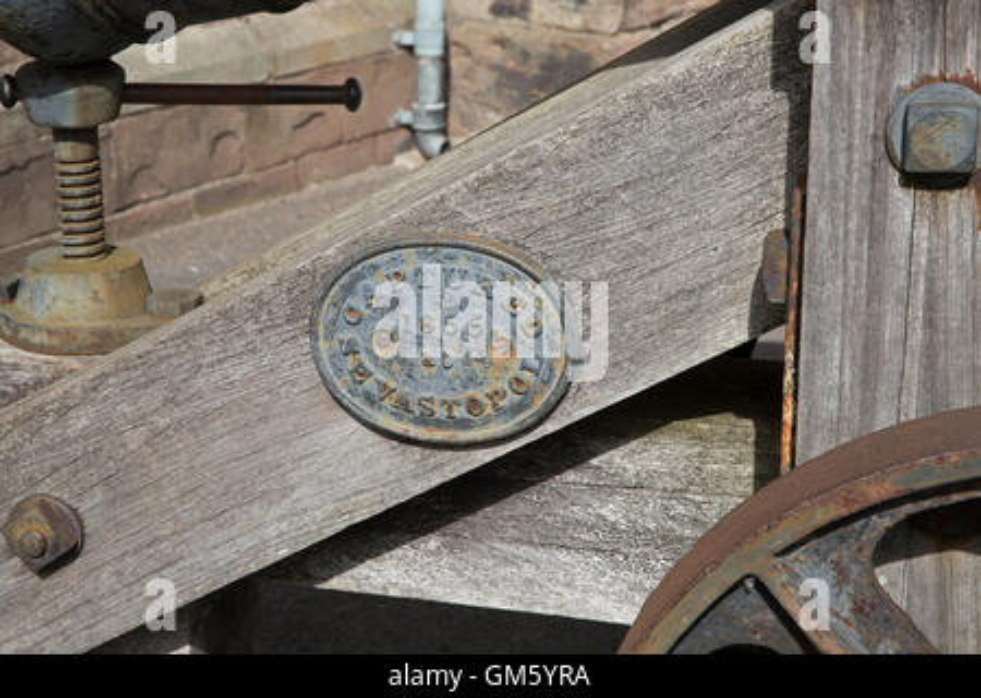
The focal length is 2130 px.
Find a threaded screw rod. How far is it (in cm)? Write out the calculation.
Position in the image: (79, 193)
Opposite edges: (75, 129), (86, 258)
Size in the image = √((86 - 75)² + (258 - 129)²) = 129 px
Physical size ≈ 11.0 cm
Distance = focal length × physical size / size in the image = 2130 × 11.0 / 129 = 181.6 cm
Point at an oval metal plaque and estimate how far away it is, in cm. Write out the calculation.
Position in the image: (441, 341)
Opposite edges: (312, 323), (565, 358)
Size in the image = √((565 - 312)² + (358 - 323)²) = 255 px
Physical size ≈ 19.1 cm
Distance = focal length × physical size / size in the image = 2130 × 19.1 / 255 = 159.5 cm
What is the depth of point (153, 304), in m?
1.80
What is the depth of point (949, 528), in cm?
153.1
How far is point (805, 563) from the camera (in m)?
1.46
